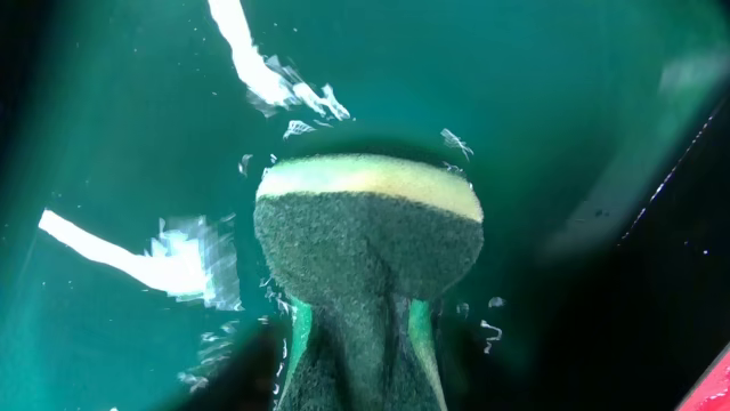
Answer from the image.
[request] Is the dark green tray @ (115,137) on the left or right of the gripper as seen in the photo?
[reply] left
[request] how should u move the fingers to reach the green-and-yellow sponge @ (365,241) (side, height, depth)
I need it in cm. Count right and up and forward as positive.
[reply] [+0.1, +2.9, -0.1]
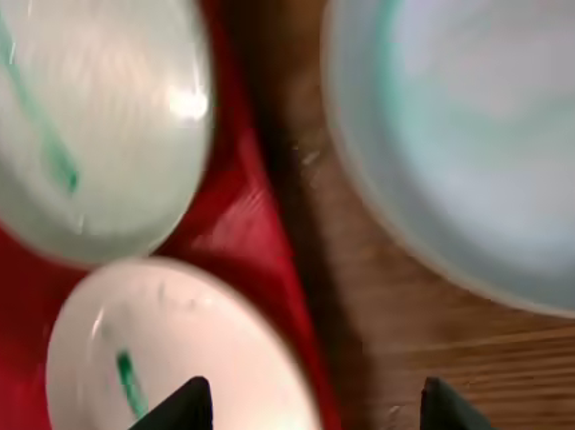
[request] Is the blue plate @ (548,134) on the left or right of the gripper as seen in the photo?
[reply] right
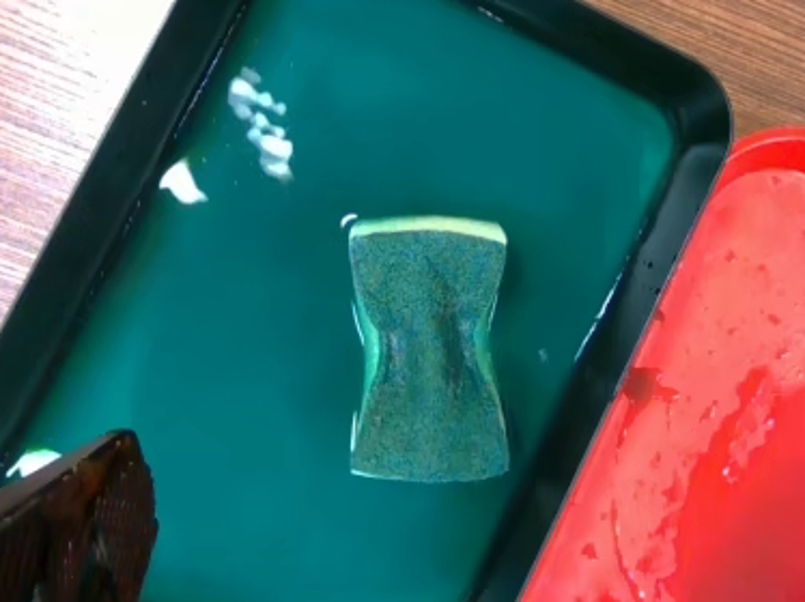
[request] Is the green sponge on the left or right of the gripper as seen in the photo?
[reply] left
